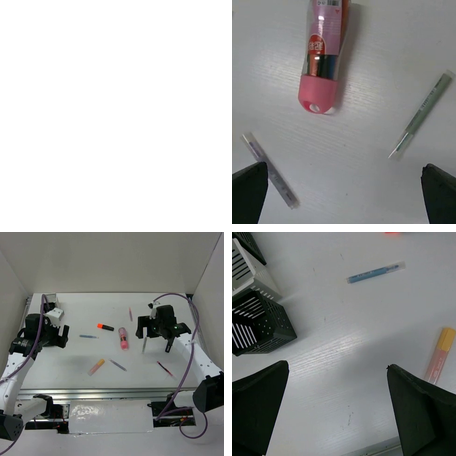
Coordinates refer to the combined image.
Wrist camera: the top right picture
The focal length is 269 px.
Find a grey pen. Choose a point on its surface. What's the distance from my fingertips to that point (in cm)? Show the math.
Where the fingertips would meet: pixel (343, 169), depth ≈ 14.9 cm
Grey pen: pixel (421, 113), depth ≈ 30.4 cm
Ahead = object depth − fingertip depth = 30.4 − 14.9 = 15.5 cm
Right of the fingertips ≈ 8.2 cm
Down from the fingertips ≈ -4.3 cm
Distance = √(ahead² + right² + down²) = √(15.5² + 8.2² + (-4.3)²) = 18.1 cm
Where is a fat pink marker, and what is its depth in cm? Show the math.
Pixel: (322, 48)
Edges: (306, 48), (340, 53)
Apparent span = √((340 − 306)² + (53 − 48)²) = 34 px
True span ≈ 3.8 cm
Depth = focal length × true span ÷ apparent span = 269 × 3.8 ÷ 34 = 30.1 cm
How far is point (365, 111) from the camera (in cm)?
32.4
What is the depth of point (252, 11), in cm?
34.6
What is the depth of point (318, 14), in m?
0.282
